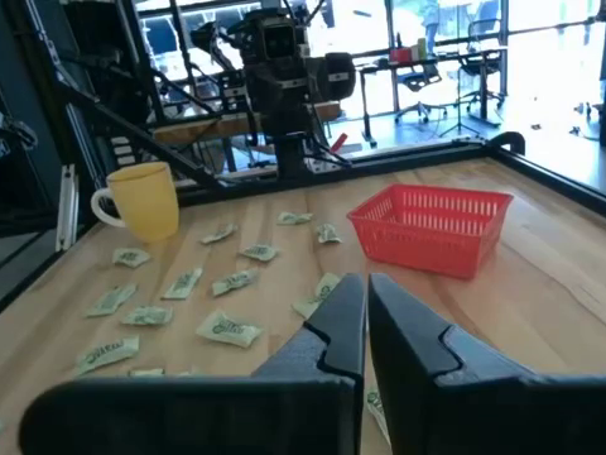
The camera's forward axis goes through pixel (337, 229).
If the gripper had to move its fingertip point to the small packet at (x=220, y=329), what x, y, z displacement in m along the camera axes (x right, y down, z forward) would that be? (-0.114, 0.076, 0.264)
